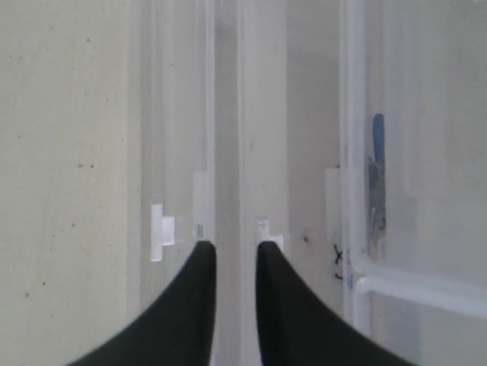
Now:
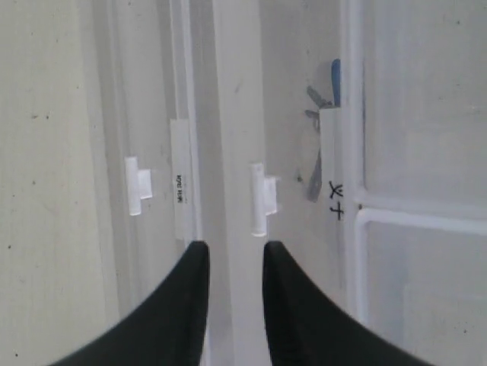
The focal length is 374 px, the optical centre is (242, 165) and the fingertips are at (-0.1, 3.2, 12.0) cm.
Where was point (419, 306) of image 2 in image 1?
out of view
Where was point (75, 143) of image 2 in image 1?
[114, 190]
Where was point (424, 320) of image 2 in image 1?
out of view
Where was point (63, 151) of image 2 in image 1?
[102, 197]
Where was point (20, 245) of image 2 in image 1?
[53, 283]
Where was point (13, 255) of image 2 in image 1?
[46, 291]
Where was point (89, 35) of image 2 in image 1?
[136, 93]
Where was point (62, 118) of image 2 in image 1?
[105, 167]
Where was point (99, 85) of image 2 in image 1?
[141, 137]
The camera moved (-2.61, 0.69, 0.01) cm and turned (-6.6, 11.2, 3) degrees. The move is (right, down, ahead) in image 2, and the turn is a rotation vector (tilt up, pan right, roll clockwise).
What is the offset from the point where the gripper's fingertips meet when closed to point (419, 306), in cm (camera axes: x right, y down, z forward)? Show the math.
Match in image 1: out of view, so can't triangulate
Depth by eye ≈ 13.4 cm
Right of the camera = (x − centre x) × depth ÷ focal length = (419 − 242) × 13.4 ÷ 374 = 6.3 cm
Down from the camera = (y − centre y) × depth ÷ focal length = (306 − 165) × 13.4 ÷ 374 = 5.1 cm
Offset = (right, down, depth) − fingertips = (6.3, 5.1, 13.4) − (-0.1, 3.2, 12.0) = (6.4, 1.9, 1.4) cm
Between the fingers? no
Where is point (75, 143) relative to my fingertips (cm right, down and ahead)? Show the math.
Match in image 1: (114, 190)
Lens distortion: small
With the camera's turn undone = (114, 190) rotated by (6.6, -11.2, -3) degrees = (26, 156)
Parallax in x = 26 − 75 = -49 px
Pixels from centre = 26 − 242 = -216 px
Depth = (focal length × move right − pixels from centre × move ahead) ÷ parallax = (374 × (-2.61) − (-216) × 0.01) ÷ (-49) = (-976.14 − (-2.16)) ÷ (-49) = -973.98 ÷ (-49) = 19.9 cm
Right of the camera = (x − centre x) × depth ÷ focal length = (75 − 242) × 19.9 ÷ 374 = -8.9 cm
Down from the camera = (y − centre y) × depth ÷ focal length = (143 − 165) × 19.9 ÷ 374 = -1.2 cm
Offset = (right, down, depth) − fingertips = (-8.9, -1.2, 19.9) − (-0.1, 3.2, 12.0) = (-8.8, -4.4, 7.9) cm
Between the fingers? no
